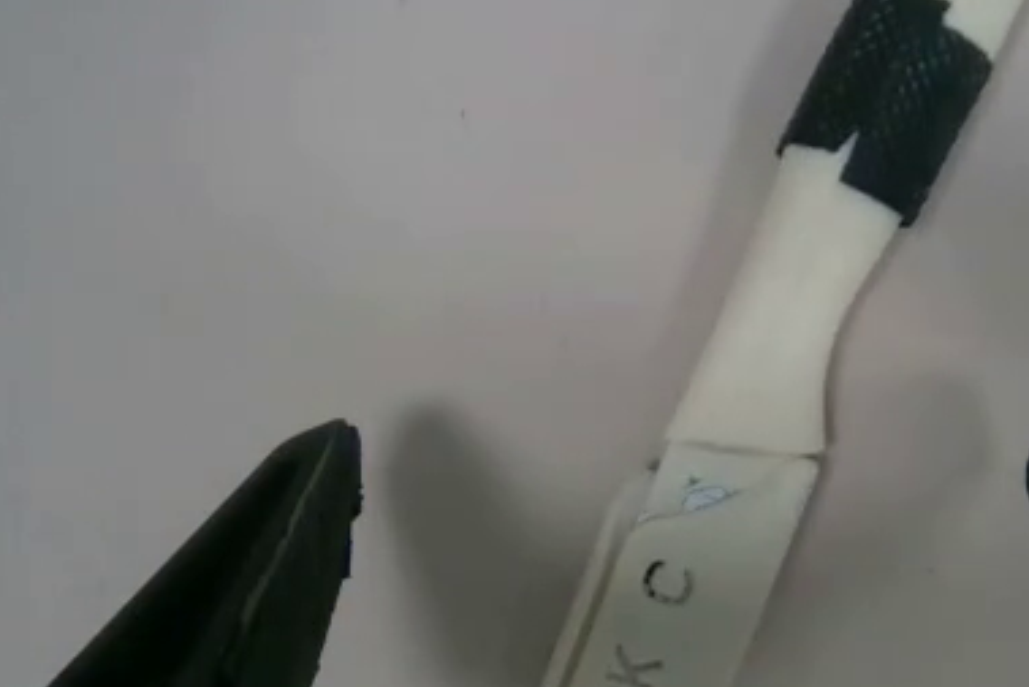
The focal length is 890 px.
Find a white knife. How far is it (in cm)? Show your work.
Location: (701, 522)
Endpoints: (669, 432), (811, 493)
Span in pixels = √((811 − 669)² + (493 − 432)²) = 155 px
Actual span ≈ 2.4 cm
Distance = focal length × actual span ÷ span in pixels = 890 × 2.4 ÷ 155 = 13.8 cm
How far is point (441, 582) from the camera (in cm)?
14.4
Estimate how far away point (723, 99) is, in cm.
14.6
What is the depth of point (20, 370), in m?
0.143
